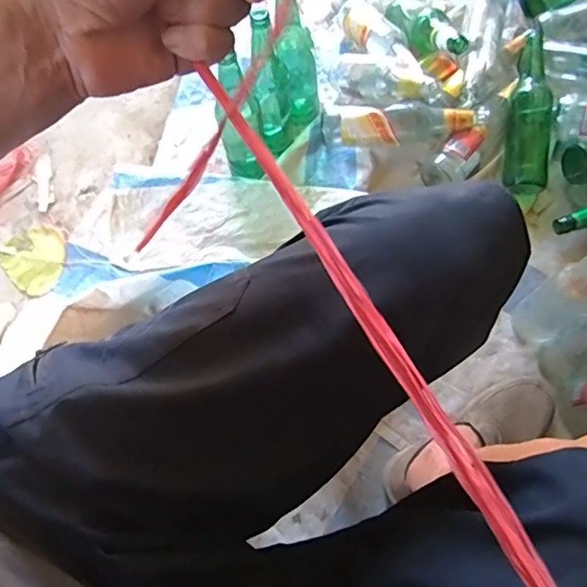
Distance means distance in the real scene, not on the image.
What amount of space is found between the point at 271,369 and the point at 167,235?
2.053 ft

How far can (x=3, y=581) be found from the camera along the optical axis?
10.90 inches

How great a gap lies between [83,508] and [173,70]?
0.252 metres

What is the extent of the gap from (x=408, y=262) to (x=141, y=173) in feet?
2.457

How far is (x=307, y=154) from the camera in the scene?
956 millimetres

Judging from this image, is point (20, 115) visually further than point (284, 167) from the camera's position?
No

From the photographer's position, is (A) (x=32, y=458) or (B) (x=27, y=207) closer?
(A) (x=32, y=458)

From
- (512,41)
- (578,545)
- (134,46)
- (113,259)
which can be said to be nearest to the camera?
(578,545)

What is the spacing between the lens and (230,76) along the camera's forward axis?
2.552ft

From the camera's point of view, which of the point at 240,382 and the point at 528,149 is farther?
the point at 528,149

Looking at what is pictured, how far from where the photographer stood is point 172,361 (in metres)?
0.307

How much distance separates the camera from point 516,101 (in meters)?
0.920

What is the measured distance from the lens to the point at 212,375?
295 mm

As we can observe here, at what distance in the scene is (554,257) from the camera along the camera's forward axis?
88.8 cm

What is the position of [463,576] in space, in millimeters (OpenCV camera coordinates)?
(90, 151, 282)

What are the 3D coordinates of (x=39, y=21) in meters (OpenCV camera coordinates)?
(-0.120, -0.128, 0.250)

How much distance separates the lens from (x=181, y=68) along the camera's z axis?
1.014 ft

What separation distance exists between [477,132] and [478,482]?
0.803 meters

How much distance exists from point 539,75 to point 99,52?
879mm

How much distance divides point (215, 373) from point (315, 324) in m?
0.062

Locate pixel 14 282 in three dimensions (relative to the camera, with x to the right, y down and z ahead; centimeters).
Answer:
(-46.7, -1.8, 88.7)

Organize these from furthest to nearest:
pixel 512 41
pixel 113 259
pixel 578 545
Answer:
pixel 512 41, pixel 113 259, pixel 578 545

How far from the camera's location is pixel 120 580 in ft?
0.952
